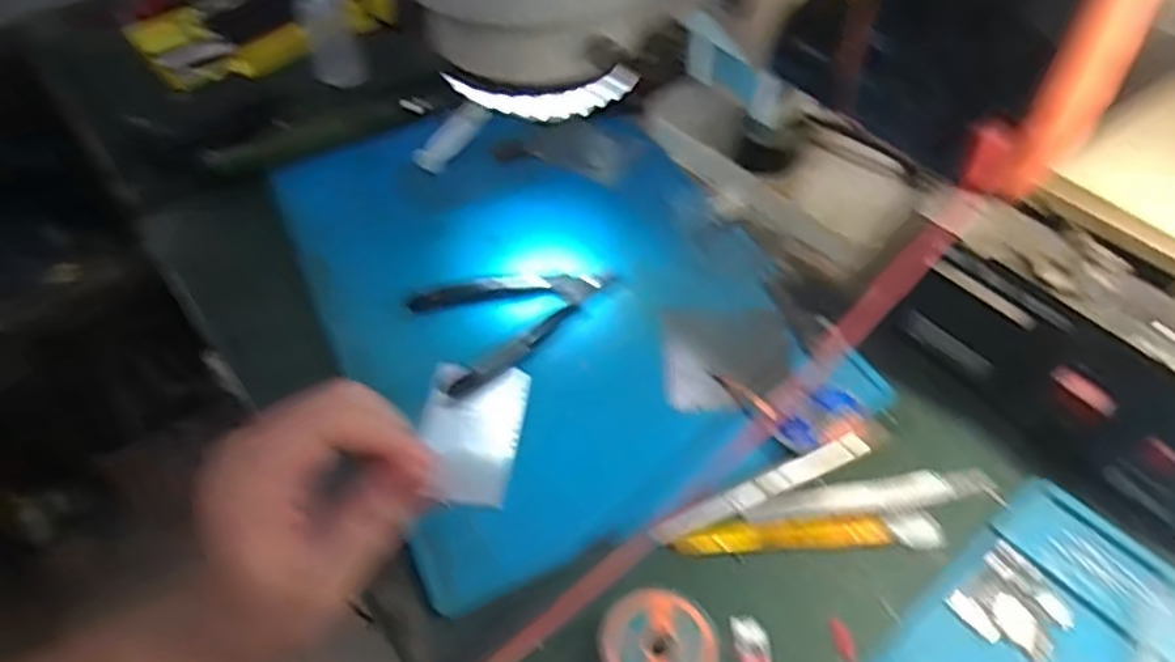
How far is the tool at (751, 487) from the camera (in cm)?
35.9
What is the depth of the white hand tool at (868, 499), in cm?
35.9
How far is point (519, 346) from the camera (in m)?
0.43
